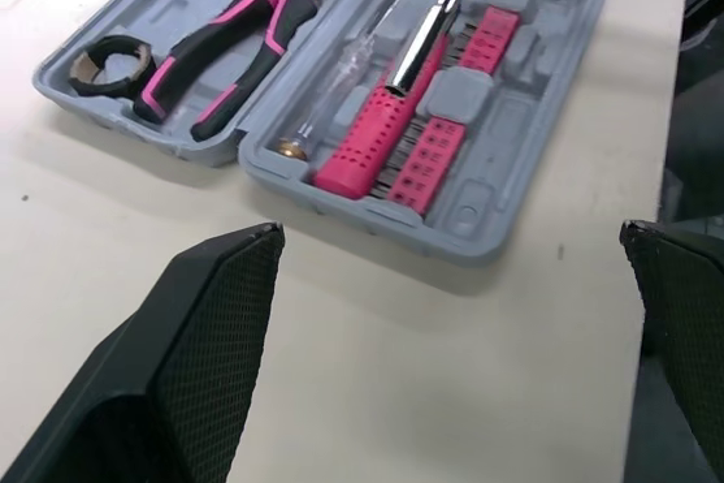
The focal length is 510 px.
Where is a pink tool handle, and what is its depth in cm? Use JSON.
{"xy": [351, 169], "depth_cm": 20.4}
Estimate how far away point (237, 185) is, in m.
0.230
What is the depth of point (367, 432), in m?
0.172
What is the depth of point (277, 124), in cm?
22.4
